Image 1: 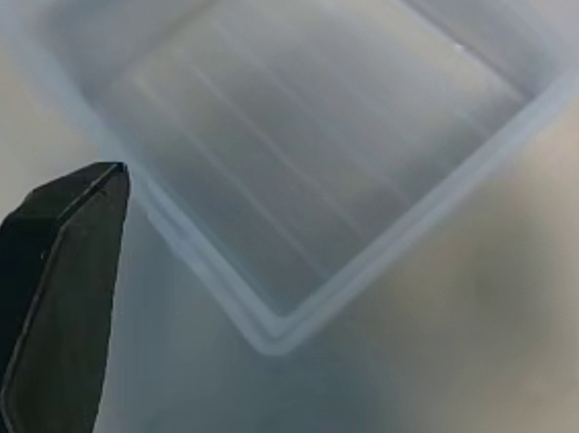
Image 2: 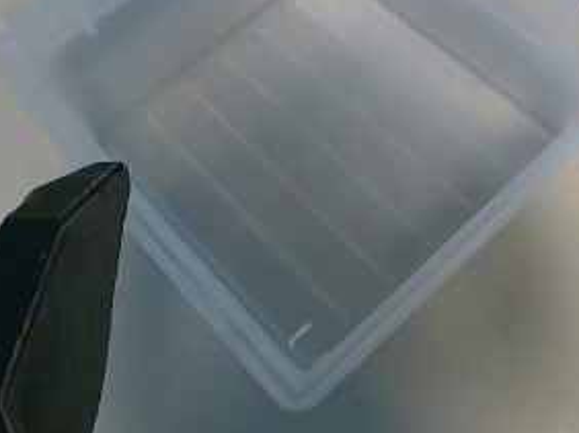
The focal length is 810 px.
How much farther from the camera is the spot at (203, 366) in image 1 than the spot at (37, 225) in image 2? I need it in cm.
7 cm.
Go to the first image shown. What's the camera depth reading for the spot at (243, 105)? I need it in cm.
20 cm.
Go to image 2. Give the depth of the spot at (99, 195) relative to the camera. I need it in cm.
11 cm.
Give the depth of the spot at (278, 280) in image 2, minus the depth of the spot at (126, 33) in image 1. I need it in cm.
-3 cm.
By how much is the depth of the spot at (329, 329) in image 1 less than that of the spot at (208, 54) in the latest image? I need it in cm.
4 cm.
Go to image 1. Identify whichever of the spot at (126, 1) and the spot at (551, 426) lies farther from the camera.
The spot at (126, 1).
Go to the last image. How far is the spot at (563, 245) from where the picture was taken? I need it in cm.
18 cm.
